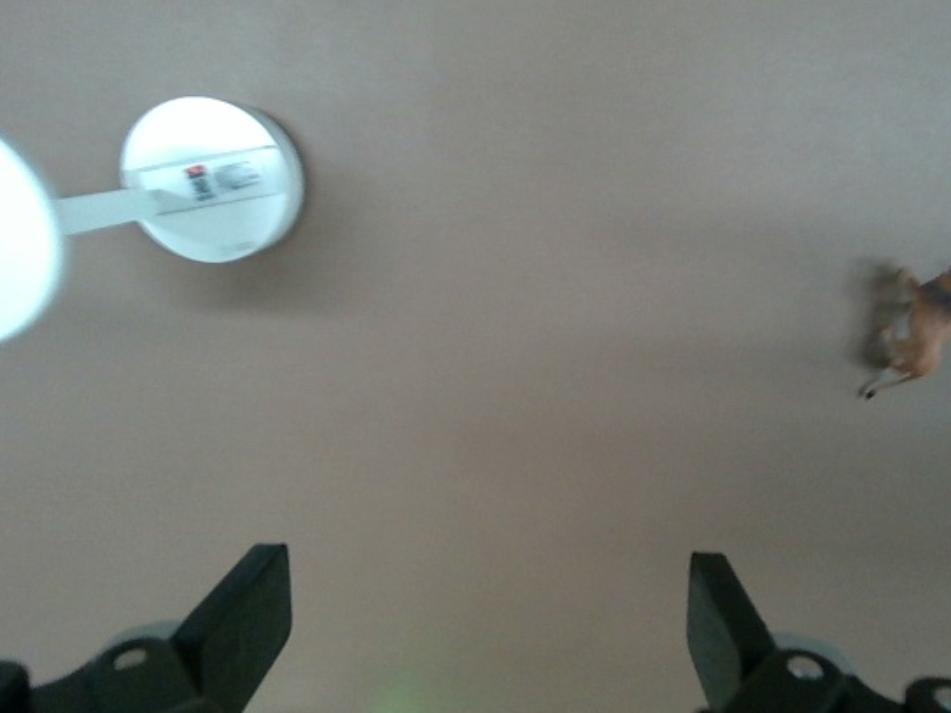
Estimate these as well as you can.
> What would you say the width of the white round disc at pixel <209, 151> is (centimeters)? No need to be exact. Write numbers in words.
thirteen centimetres
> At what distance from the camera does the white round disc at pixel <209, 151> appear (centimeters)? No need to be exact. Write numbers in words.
forty-nine centimetres
